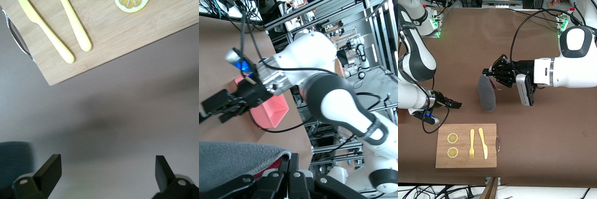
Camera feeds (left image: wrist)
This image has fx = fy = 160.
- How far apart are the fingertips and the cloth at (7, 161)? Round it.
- 19 centimeters
